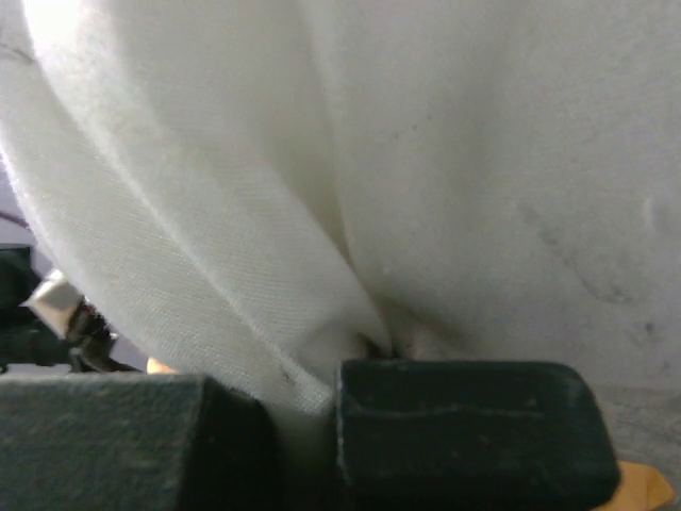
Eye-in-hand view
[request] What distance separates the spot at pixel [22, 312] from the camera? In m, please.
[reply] The spot at pixel [22, 312] sits about 0.417 m away.
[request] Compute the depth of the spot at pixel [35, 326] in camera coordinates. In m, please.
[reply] Its depth is about 0.415 m.
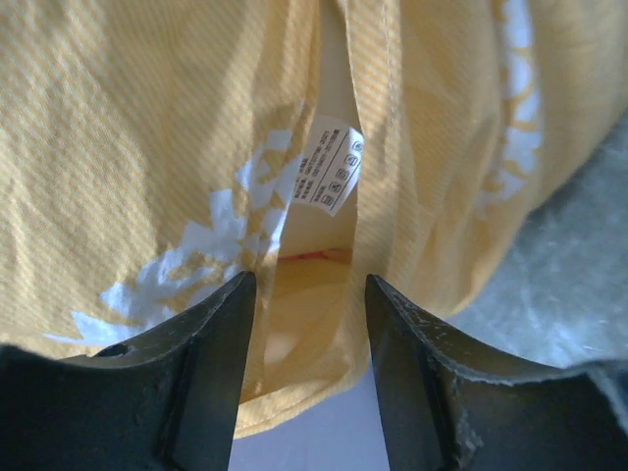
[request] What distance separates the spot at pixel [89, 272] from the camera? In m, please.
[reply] The spot at pixel [89, 272] sits about 0.126 m away.
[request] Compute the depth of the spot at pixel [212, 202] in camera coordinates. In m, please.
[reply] Its depth is about 0.132 m.
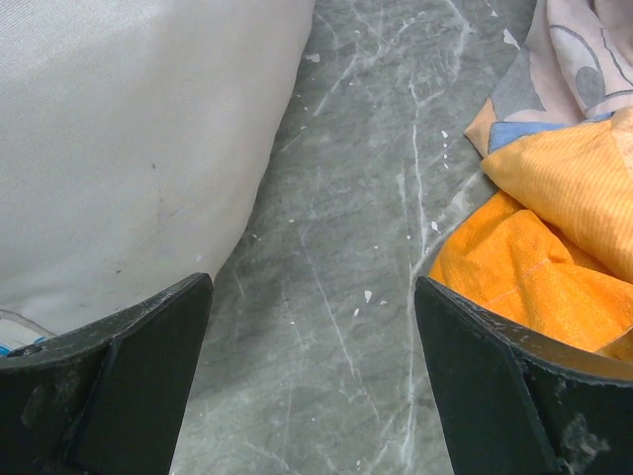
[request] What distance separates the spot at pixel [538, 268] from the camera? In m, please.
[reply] The spot at pixel [538, 268] sits about 0.196 m away.
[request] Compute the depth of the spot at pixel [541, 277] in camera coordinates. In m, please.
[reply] Its depth is about 0.194 m.
